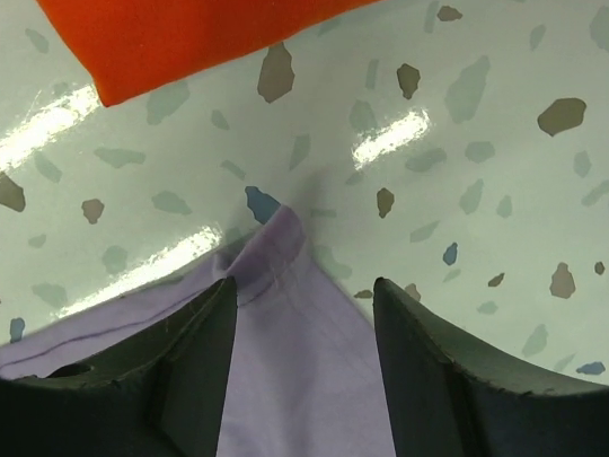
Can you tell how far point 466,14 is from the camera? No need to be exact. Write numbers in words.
sixteen centimetres
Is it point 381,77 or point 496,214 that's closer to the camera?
point 381,77
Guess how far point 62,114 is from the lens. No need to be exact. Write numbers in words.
sixteen centimetres
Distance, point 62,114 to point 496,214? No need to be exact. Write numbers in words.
eighteen centimetres
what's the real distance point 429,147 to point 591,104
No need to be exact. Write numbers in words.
seven centimetres
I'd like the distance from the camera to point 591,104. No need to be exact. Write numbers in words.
seventeen centimetres
